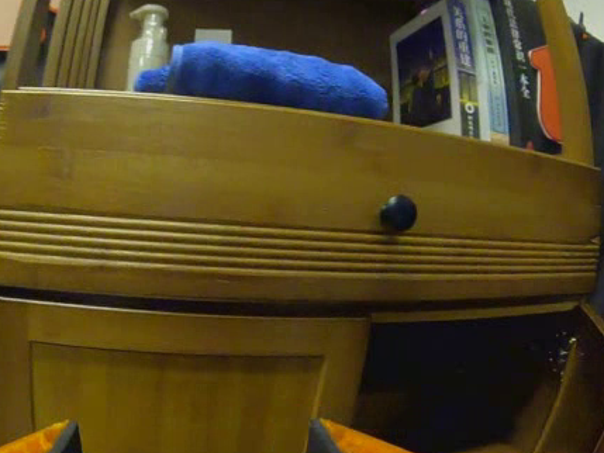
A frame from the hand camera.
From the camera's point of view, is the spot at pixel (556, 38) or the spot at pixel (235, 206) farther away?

That's the spot at pixel (556, 38).

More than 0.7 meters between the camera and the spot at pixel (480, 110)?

no

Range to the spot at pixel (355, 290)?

Roughly 0.302 meters from the viewpoint.

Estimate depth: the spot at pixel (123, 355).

The depth is 0.262 meters.

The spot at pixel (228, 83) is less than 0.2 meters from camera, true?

no

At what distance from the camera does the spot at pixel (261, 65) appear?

Close to 0.307 meters.

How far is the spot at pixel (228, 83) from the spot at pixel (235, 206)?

Straight line: 0.102 meters.

